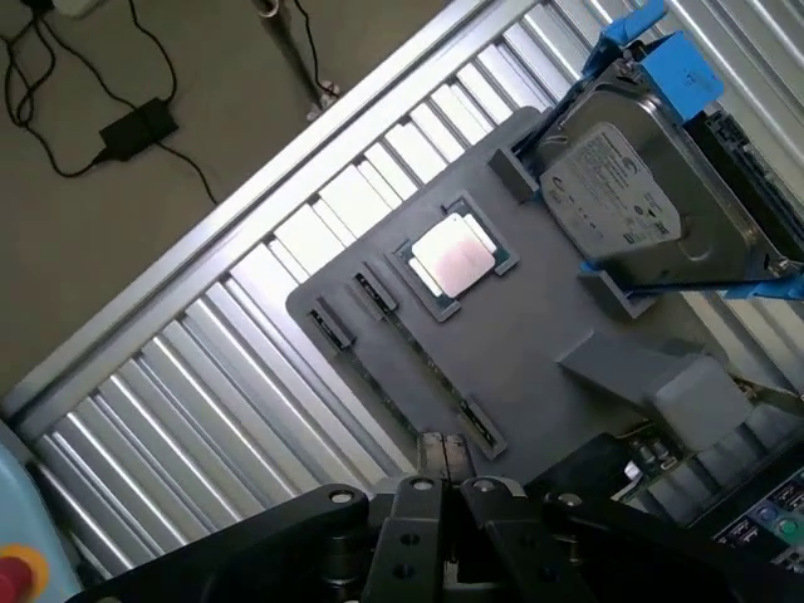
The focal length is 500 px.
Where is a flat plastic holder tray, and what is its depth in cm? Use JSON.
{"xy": [529, 327], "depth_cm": 32.1}
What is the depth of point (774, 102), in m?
0.32
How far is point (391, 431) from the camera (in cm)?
32.8
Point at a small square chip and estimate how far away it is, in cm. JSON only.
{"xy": [455, 255], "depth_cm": 30.6}
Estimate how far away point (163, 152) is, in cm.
117.5
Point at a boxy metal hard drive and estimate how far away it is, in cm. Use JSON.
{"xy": [616, 202], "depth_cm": 23.4}
